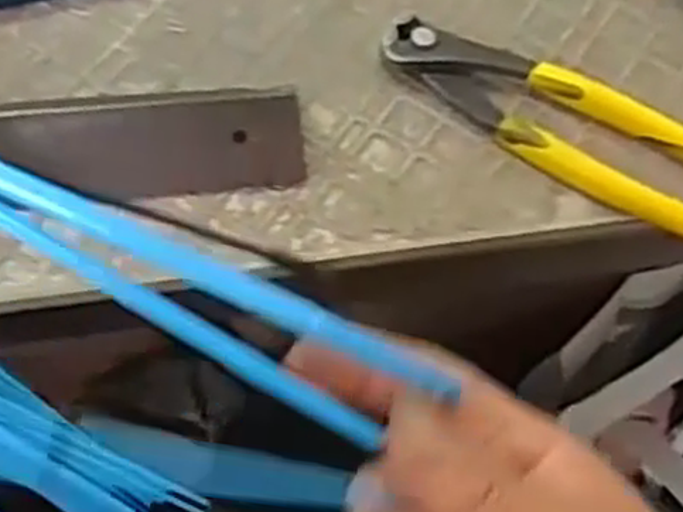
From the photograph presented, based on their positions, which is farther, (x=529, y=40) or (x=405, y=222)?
(x=529, y=40)

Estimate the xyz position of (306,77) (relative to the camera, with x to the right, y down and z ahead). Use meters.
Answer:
(-0.015, -0.075, 0.421)

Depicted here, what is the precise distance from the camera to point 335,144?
40.5 centimetres

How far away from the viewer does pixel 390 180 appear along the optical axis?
1.312 feet

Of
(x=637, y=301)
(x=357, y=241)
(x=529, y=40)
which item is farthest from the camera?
(x=637, y=301)

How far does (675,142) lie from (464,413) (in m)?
0.193

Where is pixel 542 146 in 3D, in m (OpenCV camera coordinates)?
(0.078, -0.043, 0.398)

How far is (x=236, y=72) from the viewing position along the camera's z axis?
0.418 m

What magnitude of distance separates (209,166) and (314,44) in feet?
0.261

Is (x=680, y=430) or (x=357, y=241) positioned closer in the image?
(x=357, y=241)

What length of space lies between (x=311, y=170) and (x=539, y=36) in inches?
4.81

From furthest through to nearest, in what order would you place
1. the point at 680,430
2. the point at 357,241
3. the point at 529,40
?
the point at 680,430 → the point at 529,40 → the point at 357,241

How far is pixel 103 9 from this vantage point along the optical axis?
16.90 inches

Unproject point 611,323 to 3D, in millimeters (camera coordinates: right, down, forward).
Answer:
(193, 48, 734)

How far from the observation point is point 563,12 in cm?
44.9

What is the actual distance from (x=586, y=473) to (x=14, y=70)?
0.281m

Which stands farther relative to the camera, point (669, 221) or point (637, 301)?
point (637, 301)

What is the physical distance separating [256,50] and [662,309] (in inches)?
18.44

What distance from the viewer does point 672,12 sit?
45.8 centimetres

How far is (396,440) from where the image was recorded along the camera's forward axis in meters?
0.251

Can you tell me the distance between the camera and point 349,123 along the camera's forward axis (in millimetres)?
411

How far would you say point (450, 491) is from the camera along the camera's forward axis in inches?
9.73

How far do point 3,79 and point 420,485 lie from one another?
259 millimetres
